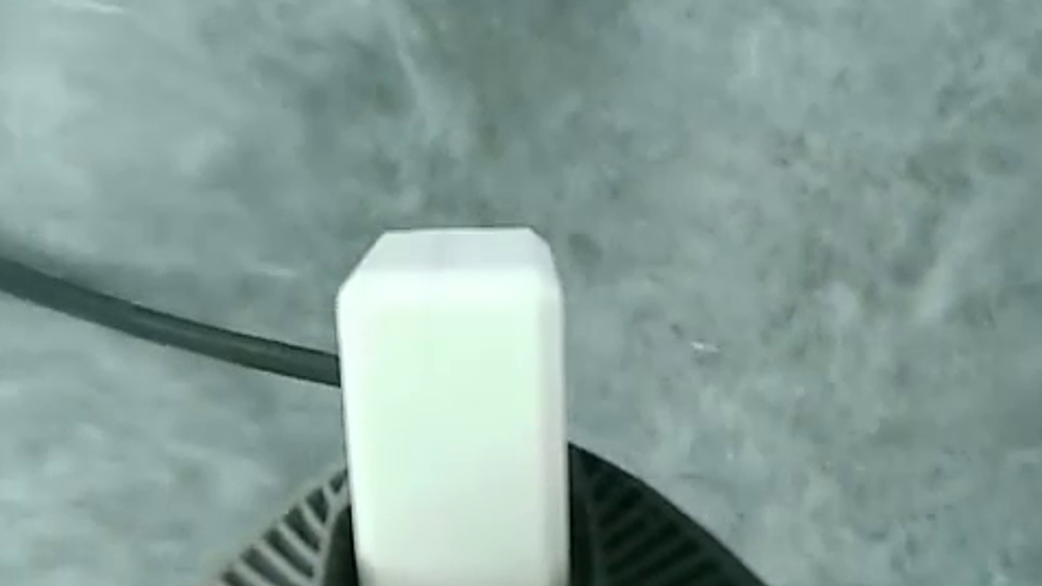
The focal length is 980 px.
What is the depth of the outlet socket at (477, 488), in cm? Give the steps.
Actual span ≈ 2.2 cm
Edge pixels: (350, 492), (566, 486)
Span in the image = √((566 - 350)² + (492 - 486)²) = 216 px
Depth = focal length × actual span / span in the image = 980 × 2.2 / 216 = 10.0 cm
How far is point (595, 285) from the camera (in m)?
0.176
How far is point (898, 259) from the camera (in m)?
0.183
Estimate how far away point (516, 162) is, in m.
0.172
